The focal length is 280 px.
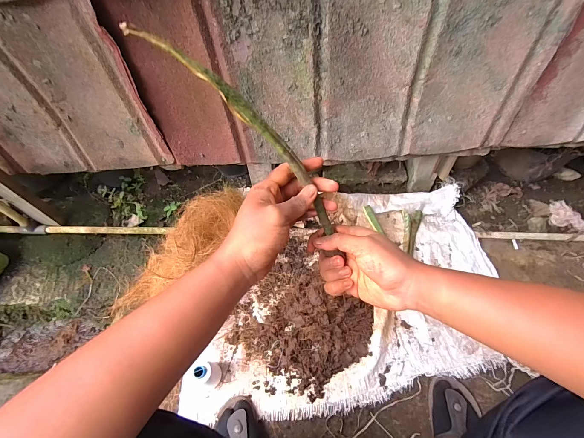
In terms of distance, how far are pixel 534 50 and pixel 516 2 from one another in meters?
0.10

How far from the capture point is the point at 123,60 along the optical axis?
0.53 metres

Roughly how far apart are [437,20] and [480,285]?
1.535 ft

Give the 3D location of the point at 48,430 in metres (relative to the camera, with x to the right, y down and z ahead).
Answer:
(-0.157, 0.137, 0.180)

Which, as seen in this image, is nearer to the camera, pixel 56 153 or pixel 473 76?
pixel 473 76

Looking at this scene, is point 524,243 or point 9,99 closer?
point 9,99

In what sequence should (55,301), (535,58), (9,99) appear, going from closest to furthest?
(535,58) → (9,99) → (55,301)

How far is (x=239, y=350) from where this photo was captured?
0.71 metres

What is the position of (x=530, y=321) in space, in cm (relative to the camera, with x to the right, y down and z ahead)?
(20.1, 8.7, 23.5)

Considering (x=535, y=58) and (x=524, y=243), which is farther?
(x=524, y=243)

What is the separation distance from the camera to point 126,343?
22.1cm

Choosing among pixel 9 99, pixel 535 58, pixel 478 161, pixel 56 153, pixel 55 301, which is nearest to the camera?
pixel 535 58

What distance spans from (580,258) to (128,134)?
4.081ft

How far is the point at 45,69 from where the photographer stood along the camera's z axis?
1.820 feet

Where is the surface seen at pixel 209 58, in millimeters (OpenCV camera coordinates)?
(-155, -303, 526)

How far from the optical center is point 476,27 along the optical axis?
0.50 m

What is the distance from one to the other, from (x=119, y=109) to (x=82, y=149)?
0.575ft

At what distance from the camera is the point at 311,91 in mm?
577

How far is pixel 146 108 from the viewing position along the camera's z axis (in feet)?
1.99

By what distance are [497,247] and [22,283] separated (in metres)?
1.42

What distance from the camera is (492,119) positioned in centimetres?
62.0

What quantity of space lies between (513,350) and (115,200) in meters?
1.06

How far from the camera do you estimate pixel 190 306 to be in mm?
247
